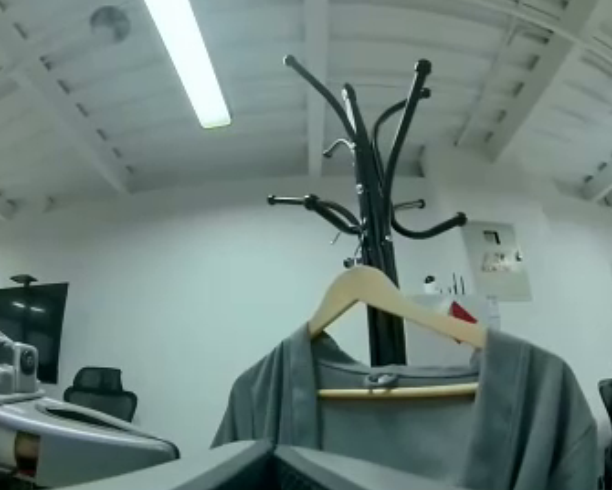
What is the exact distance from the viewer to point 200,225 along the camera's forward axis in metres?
2.074

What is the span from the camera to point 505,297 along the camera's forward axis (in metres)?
1.620

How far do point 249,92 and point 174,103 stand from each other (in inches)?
20.59

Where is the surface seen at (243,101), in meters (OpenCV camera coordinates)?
(-0.403, -1.008, 1.859)

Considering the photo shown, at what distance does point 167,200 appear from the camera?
2.210 metres

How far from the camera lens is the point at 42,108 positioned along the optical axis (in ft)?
4.411

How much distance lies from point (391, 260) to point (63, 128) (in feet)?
7.600

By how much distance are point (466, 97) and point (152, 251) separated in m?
2.573

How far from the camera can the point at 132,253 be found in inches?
77.44

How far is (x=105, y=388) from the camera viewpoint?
1314mm

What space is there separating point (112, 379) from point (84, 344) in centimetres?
52.3

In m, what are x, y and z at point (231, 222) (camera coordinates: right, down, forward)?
(-0.565, -0.186, 2.086)

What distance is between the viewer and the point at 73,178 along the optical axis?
7.167 ft

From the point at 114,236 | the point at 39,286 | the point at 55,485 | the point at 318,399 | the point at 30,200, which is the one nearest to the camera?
the point at 55,485

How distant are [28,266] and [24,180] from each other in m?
0.905

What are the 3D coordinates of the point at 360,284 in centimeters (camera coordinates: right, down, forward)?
(7.0, 4.8, 35.0)

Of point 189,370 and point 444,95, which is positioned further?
point 444,95

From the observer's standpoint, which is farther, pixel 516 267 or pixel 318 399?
pixel 516 267

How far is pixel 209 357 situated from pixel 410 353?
1.221m

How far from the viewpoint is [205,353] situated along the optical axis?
1616mm

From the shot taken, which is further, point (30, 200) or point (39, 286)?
point (30, 200)

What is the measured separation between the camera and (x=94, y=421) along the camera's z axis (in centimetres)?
12.5

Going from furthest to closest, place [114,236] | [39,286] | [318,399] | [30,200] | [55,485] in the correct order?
[30,200]
[114,236]
[39,286]
[318,399]
[55,485]
